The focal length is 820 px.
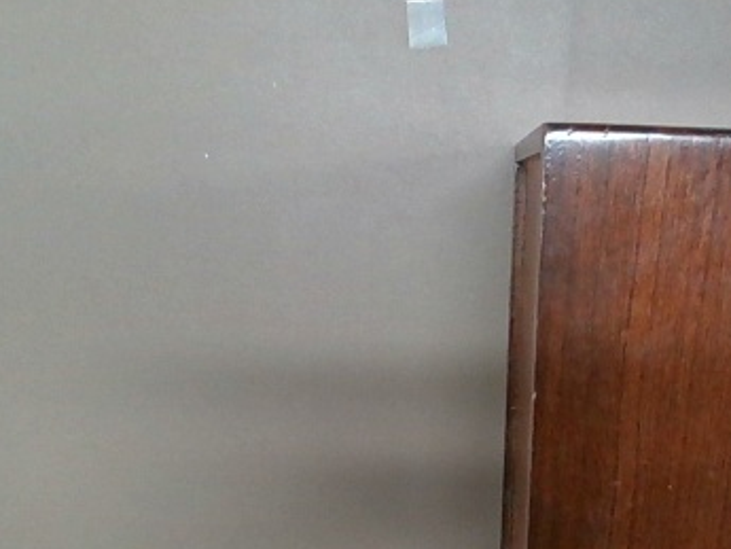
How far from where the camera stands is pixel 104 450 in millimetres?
586

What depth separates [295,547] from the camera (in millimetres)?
578

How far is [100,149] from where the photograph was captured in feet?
1.85

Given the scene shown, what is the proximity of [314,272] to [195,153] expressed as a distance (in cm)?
10.8

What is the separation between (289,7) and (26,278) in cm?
25.1

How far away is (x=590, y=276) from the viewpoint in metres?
0.33

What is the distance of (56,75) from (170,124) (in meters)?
0.08

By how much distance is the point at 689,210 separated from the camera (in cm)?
32.5

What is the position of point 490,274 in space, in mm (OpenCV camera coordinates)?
(84, 0, 544)

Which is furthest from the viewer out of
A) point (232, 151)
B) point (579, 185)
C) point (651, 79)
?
point (232, 151)

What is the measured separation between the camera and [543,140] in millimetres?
331

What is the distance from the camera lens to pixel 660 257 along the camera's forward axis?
0.33 meters

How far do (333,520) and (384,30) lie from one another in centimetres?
33.1

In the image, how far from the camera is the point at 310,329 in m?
0.56

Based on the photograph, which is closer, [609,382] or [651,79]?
[609,382]

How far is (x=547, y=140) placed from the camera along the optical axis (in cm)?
33.0

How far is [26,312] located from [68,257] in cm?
4.9

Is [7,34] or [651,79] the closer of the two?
[651,79]

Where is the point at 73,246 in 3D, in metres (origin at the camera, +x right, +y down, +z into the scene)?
(-0.192, -0.017, 0.574)

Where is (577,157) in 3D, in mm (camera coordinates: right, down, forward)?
(86, -47, 329)

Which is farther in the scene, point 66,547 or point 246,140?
point 66,547

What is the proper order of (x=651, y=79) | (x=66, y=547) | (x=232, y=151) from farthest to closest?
1. (x=66, y=547)
2. (x=232, y=151)
3. (x=651, y=79)

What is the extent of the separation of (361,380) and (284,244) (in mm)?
104
